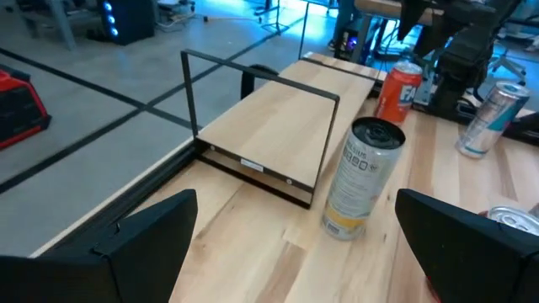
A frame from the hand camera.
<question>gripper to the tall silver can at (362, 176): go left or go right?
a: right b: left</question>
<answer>a</answer>
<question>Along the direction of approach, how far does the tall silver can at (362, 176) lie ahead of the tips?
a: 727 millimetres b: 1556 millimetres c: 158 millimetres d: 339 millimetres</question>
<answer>c</answer>
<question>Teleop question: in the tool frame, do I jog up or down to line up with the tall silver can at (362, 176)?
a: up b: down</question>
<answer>b</answer>
